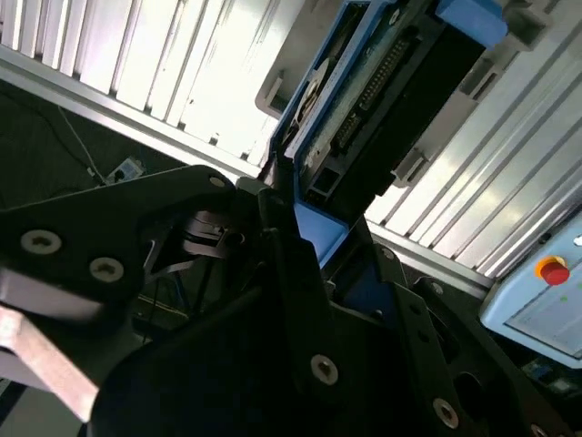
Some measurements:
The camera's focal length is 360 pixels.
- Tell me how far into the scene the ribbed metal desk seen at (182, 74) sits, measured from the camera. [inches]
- 15.2 in
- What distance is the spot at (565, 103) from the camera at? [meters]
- 0.394 m
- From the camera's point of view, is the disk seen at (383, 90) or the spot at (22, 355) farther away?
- the disk seen at (383, 90)
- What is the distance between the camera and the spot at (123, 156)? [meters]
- 1.308 m
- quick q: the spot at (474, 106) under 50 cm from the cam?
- yes
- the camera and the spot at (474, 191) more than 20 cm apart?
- yes
